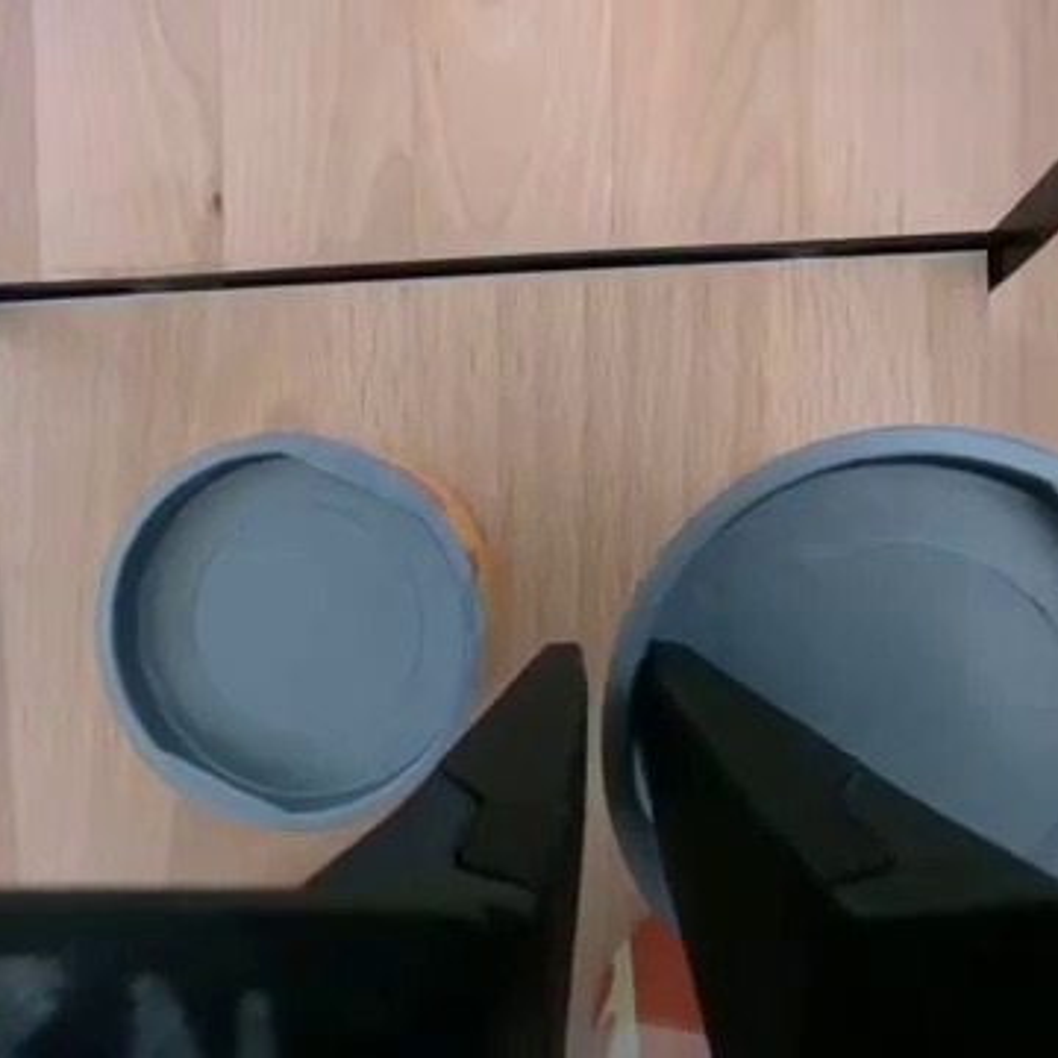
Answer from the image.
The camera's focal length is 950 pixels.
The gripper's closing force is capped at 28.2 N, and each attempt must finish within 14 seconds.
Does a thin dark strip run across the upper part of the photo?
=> Yes, a thin dark strip crosses the upper part of the photo.
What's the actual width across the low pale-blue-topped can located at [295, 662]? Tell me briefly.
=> The low pale-blue-topped can located at [295, 662]: about 0.061 metres.
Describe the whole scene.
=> Two round objects with grey-blue, rimmed tops stand on a pale wood-grain surface, a smaller one on the left and a larger one on the right. Black gripper jaws reach in from the bottom, with one overlapping the larger object. A thin dark strip crosses the surface behind them.
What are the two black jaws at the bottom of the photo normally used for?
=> They are normally used for gripping and holding objects.
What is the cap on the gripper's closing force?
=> 28.2 N
